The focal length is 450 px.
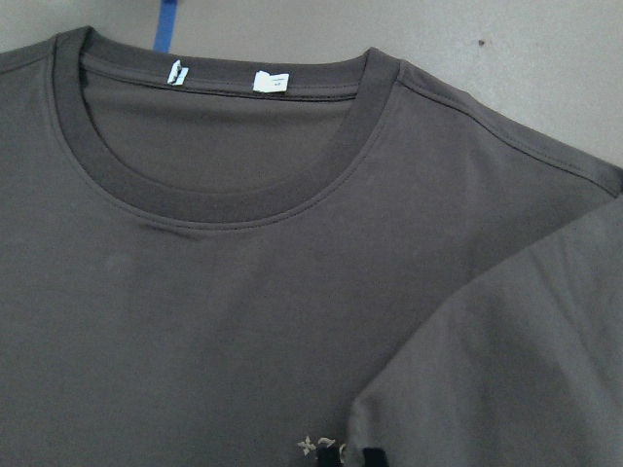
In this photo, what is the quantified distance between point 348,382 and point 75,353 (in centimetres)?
13.7

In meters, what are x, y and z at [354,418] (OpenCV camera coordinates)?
(0.019, 0.083, 0.200)

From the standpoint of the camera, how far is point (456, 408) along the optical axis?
206 mm

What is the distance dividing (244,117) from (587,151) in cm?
18.6

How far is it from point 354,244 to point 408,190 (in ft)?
0.135

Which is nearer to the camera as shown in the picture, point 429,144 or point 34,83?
point 429,144

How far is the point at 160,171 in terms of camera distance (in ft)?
0.816

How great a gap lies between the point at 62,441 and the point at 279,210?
0.153 meters

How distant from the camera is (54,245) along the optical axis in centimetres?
24.0

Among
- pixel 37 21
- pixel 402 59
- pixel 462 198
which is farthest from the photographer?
pixel 37 21

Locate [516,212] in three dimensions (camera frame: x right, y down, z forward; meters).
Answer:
(0.105, -0.010, 0.232)

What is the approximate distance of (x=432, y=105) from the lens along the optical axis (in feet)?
0.820

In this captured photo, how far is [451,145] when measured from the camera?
0.799ft

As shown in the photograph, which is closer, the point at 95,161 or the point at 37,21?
the point at 95,161

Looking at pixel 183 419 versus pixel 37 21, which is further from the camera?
pixel 37 21

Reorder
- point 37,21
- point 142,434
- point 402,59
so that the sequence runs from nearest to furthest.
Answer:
point 142,434
point 402,59
point 37,21

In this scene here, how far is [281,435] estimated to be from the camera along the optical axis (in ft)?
0.686

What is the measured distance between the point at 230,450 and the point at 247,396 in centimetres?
2.5

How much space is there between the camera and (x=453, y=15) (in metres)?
0.265

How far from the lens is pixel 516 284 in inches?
8.67

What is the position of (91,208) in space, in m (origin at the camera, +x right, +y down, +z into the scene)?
(-0.120, -0.013, 0.244)

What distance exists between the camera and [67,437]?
21.3cm

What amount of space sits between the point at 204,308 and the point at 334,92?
5.45 inches
